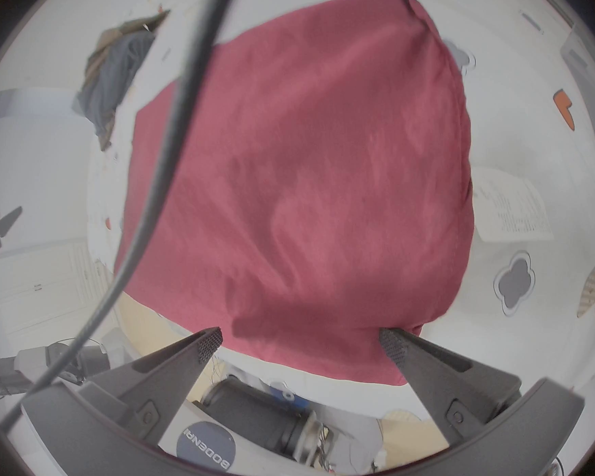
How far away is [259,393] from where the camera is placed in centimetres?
25.4

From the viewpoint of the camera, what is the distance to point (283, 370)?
0.531 ft

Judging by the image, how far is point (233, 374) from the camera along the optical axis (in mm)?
365

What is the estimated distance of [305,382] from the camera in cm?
15.4

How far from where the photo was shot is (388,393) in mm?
119

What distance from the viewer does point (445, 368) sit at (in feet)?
0.130

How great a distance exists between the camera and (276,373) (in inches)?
6.61

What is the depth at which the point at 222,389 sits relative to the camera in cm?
24.4
